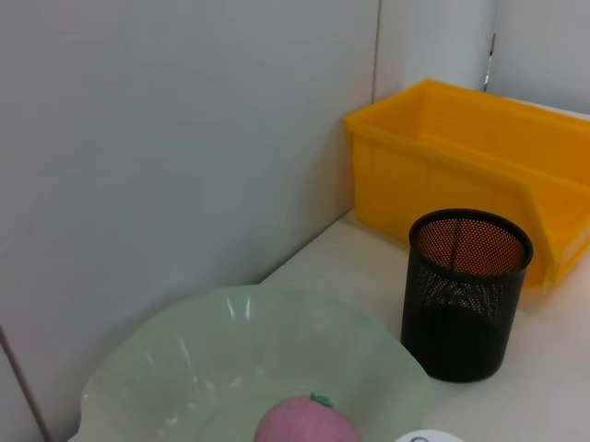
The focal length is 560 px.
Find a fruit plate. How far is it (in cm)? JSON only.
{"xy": [230, 354], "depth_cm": 42.0}
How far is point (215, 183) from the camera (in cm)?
42.5
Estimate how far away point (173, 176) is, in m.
0.389
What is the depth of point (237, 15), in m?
0.384
